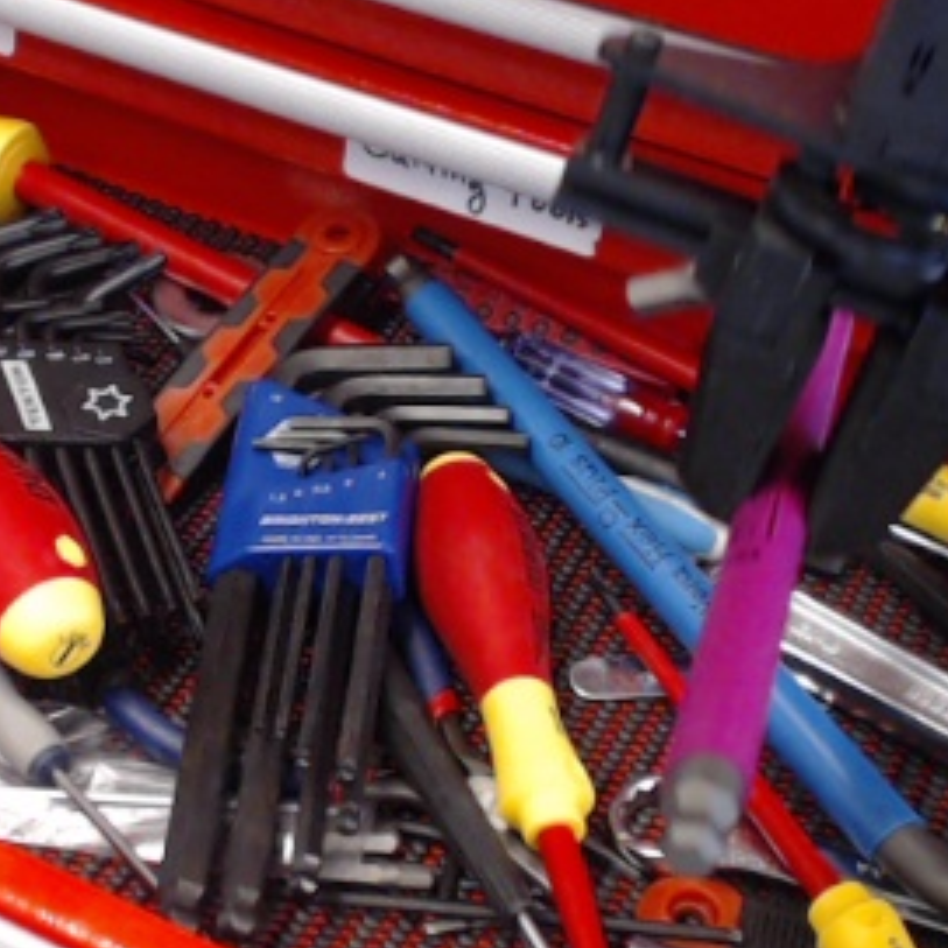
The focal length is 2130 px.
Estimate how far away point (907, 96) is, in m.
0.298
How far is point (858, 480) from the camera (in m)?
0.328
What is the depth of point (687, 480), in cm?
33.9
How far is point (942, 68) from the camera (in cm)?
29.5
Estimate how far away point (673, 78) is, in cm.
31.1
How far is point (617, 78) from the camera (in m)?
0.318
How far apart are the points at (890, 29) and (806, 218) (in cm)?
3.1
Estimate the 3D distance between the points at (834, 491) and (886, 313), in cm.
3.5
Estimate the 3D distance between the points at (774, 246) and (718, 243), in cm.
1.4
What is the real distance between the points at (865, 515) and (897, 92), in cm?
6.8
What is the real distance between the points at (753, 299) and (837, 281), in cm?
1.3
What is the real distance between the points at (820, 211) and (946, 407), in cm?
3.5
